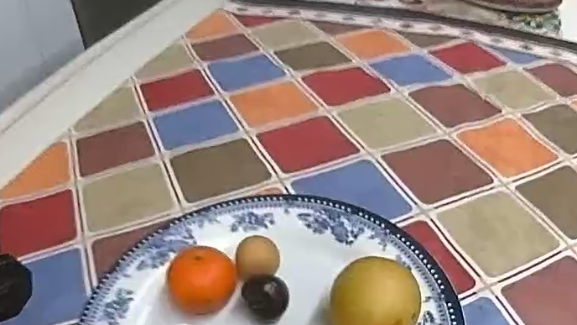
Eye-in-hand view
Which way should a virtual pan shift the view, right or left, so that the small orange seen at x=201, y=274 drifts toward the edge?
right
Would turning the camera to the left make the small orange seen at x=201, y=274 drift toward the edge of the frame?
no
